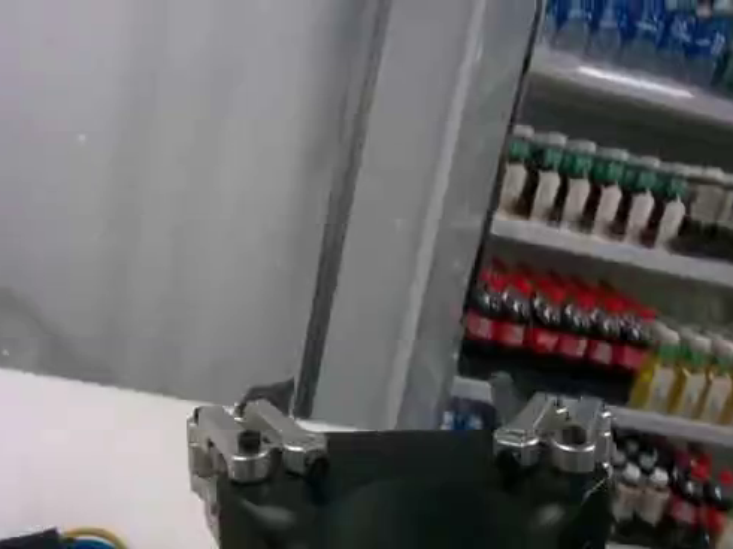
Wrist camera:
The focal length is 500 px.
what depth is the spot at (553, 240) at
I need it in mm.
The spot at (553, 240) sits about 1022 millimetres away.
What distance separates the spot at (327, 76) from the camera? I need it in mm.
It's roughly 1539 millimetres from the lens.
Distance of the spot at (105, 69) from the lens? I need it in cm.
About 151.9 centimetres from the camera.
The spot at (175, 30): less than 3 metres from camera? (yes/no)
yes
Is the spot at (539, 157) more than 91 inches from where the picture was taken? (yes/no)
no
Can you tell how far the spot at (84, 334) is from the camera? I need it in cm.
Maybe 166.2 centimetres.
